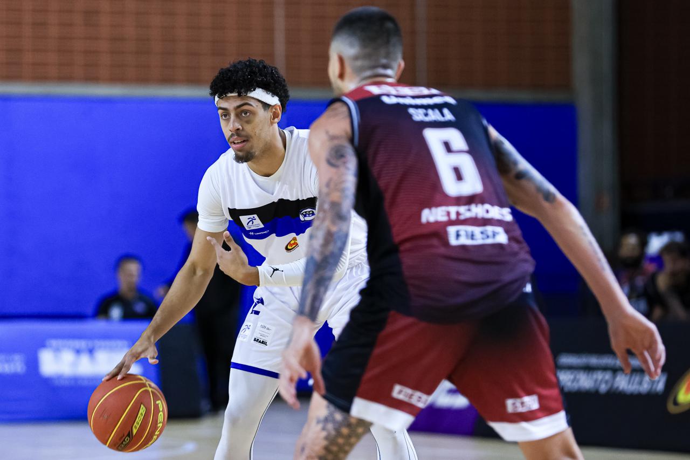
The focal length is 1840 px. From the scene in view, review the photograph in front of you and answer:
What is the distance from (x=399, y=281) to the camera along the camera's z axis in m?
5.73

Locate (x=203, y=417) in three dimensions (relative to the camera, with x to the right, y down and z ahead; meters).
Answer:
(-1.53, 2.02, 19.87)

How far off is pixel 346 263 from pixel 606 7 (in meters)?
18.0

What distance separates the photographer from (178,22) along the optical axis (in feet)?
80.1

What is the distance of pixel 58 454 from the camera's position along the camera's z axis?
49.0 feet

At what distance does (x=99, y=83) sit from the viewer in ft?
78.4

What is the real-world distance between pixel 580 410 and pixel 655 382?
83 centimetres

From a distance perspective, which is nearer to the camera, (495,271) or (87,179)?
(495,271)

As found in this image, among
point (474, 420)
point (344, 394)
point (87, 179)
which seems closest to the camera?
point (344, 394)

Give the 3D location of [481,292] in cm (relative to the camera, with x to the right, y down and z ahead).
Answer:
(43, 19, 572)

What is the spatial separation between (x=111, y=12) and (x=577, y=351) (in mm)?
10598

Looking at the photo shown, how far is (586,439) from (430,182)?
9705mm

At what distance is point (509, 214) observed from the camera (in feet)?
19.7

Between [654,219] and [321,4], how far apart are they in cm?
547

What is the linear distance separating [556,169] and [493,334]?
20.2 meters

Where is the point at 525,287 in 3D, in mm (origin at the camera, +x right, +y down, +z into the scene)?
(583, 187, 5945)

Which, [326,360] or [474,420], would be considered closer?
[326,360]

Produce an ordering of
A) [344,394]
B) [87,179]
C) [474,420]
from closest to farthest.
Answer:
[344,394]
[474,420]
[87,179]

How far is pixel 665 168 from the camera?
87.6ft

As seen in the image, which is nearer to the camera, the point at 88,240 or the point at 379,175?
the point at 379,175

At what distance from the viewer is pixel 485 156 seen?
6008 millimetres

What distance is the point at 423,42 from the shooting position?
25.4 meters

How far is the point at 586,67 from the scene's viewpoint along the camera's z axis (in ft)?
85.0
